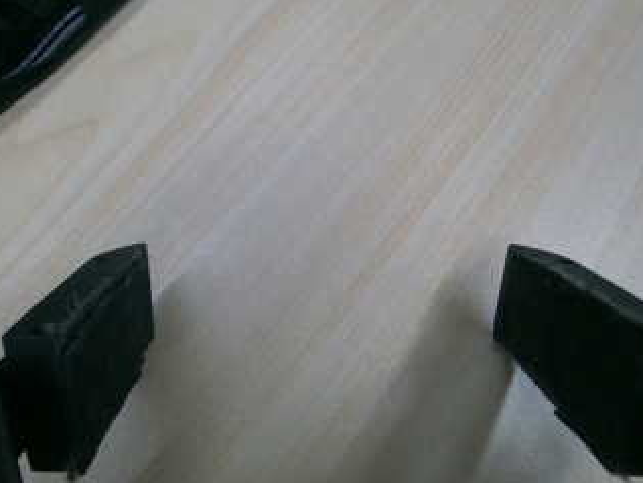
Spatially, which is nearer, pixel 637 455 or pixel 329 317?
pixel 637 455

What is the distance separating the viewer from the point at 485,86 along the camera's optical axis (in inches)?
5.28

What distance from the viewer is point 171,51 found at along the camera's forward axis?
5.13 inches

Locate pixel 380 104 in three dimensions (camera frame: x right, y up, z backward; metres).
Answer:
(0.017, 0.040, -0.129)

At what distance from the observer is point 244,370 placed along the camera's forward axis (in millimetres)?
98

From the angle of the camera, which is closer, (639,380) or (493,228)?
(639,380)

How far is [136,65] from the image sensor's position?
0.418 ft

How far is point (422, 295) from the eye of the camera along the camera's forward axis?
0.357ft

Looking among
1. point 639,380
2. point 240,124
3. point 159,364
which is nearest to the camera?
point 639,380

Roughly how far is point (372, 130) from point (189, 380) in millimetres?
81

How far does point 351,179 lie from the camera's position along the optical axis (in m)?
0.12

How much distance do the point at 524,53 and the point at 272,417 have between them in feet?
0.42

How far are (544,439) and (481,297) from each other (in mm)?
33

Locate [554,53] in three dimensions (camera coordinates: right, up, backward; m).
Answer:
(0.071, 0.058, -0.141)

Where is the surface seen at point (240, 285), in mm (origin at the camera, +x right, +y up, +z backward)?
(-20, -11, -106)

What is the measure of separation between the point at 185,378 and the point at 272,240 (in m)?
0.04

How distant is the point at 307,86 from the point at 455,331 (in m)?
0.08

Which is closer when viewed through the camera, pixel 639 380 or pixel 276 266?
pixel 639 380

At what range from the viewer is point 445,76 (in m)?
0.13

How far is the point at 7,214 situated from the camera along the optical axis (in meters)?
0.11

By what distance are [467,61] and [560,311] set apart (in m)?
0.09

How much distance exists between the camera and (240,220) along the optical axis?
112 millimetres

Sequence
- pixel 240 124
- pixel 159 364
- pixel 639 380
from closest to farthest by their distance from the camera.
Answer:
pixel 639 380 → pixel 159 364 → pixel 240 124
